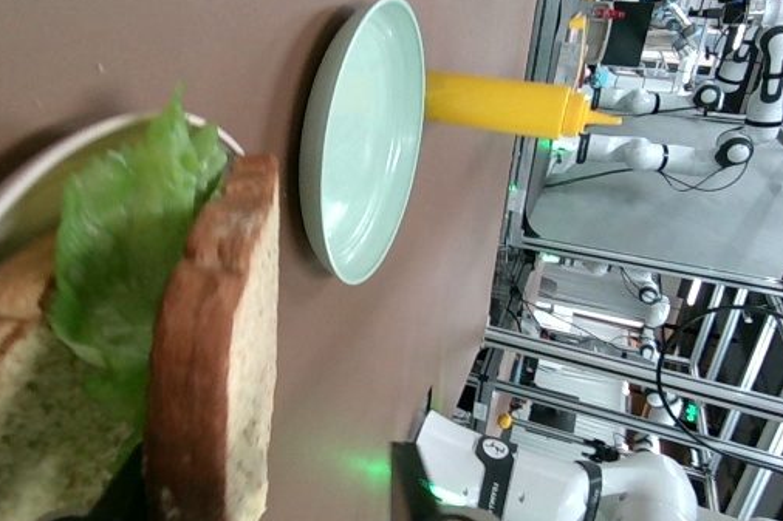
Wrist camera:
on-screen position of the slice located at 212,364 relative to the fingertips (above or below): above
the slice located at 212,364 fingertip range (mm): 65
